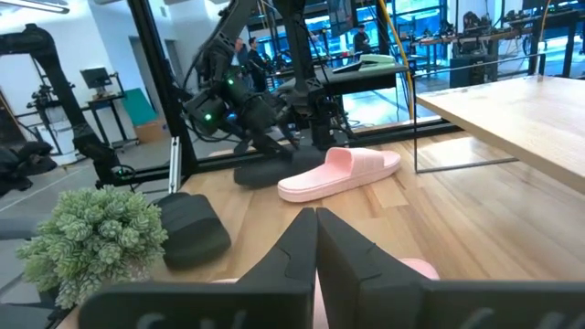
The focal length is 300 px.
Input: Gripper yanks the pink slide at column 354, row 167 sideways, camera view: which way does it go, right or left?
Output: Left
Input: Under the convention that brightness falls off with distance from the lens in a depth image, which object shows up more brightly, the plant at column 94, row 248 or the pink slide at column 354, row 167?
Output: The plant
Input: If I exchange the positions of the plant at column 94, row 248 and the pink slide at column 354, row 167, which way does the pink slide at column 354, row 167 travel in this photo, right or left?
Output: Left
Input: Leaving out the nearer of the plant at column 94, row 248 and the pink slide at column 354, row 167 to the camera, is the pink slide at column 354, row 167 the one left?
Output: Yes
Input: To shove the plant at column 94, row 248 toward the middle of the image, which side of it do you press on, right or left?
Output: Left
